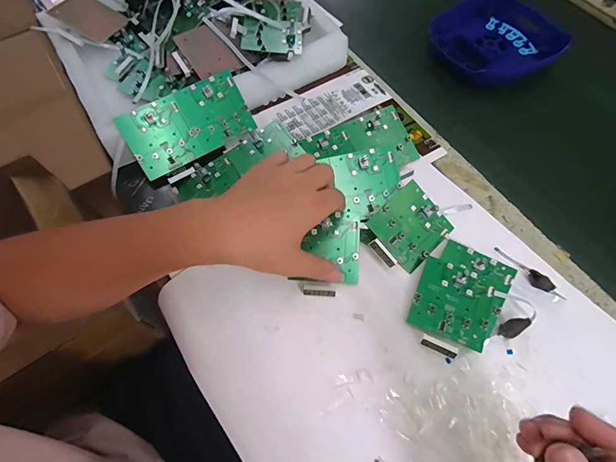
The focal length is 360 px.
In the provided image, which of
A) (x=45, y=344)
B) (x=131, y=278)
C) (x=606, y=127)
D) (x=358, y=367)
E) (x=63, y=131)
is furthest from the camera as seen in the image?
(x=63, y=131)

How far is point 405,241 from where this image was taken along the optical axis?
0.396m

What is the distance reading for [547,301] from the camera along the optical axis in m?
0.367

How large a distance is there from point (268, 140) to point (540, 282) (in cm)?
33.8

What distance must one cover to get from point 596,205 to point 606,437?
564mm

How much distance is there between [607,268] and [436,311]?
21.55 inches

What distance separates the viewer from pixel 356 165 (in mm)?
415

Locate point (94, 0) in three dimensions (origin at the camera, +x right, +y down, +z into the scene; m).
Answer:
(-0.312, -0.336, 0.525)

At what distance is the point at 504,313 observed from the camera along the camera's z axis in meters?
0.365

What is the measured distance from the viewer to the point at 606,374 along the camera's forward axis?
0.353m

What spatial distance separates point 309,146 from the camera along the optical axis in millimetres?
429

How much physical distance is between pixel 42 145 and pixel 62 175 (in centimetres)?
7.4

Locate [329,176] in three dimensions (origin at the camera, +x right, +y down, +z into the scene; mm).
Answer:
(22, -56, 365)

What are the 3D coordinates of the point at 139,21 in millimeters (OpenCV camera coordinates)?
(-243, -302, 518)

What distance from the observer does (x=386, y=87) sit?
522 millimetres

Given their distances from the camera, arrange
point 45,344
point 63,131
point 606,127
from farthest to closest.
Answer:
point 63,131 > point 606,127 > point 45,344

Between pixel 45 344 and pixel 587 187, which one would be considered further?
pixel 587 187

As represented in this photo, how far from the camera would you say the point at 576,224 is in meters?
0.657

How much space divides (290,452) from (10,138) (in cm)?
82.6

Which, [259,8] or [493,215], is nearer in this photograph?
[493,215]

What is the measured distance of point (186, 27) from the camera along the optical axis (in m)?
0.489

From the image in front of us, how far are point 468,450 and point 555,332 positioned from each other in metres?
0.151

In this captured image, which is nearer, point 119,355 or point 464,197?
point 464,197
